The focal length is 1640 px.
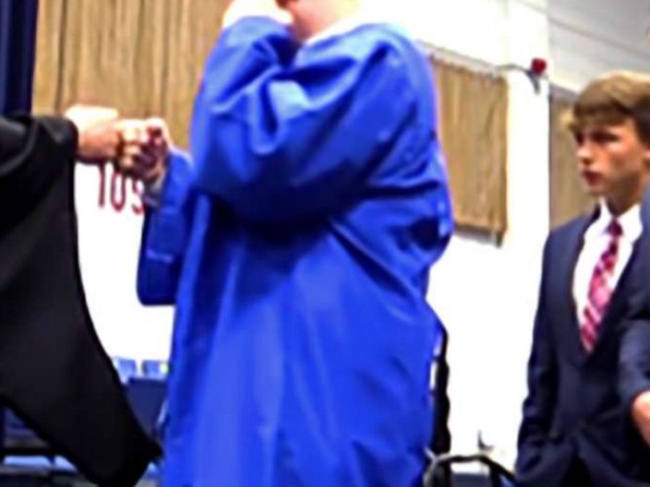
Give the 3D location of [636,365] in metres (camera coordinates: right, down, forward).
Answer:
(0.50, 0.20, 2.67)

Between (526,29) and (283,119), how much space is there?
10164 millimetres

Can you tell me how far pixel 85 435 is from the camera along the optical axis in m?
2.47

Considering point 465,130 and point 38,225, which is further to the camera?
point 465,130

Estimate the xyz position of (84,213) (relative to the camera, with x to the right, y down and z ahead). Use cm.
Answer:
(-129, -16, 877)

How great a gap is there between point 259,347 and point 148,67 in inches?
283

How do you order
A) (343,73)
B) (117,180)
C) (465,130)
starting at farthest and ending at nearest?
(465,130)
(117,180)
(343,73)

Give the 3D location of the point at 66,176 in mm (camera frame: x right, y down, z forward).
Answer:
(-412, -107, 2603)

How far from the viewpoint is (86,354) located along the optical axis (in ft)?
8.29

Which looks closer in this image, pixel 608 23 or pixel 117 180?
pixel 117 180

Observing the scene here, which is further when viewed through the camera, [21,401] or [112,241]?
[112,241]

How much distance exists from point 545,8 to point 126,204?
15.2 ft

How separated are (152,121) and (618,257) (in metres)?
0.95

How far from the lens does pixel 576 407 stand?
9.74ft

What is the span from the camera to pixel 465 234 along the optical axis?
11462mm

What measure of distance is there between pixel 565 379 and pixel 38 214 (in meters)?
1.04

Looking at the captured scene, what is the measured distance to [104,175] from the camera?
8.91m

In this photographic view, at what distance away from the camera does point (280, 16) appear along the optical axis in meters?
2.37

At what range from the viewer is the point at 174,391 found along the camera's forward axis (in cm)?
234

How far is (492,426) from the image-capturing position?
37.5 feet

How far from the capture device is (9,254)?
99.7 inches

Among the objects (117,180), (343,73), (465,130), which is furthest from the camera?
(465,130)

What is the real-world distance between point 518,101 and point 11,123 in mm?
9687
